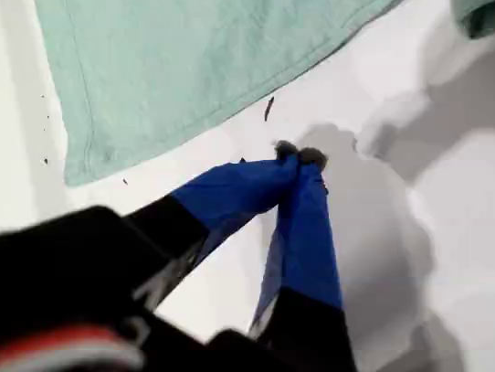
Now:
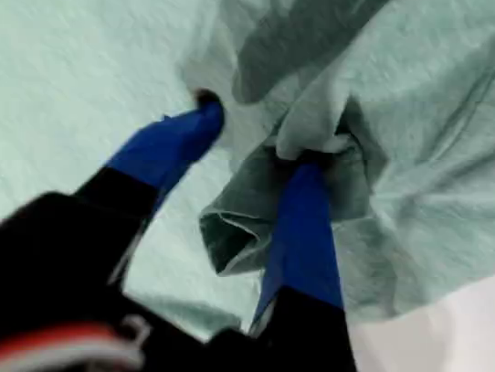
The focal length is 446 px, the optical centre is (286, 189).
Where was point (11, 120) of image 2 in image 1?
out of view
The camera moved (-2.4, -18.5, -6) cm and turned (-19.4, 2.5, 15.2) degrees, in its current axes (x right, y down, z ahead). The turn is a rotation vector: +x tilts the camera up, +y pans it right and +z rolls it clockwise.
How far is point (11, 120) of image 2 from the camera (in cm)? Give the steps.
Match in image 1: out of view, so can't triangulate
Depth by eye ≈ 22.2 cm
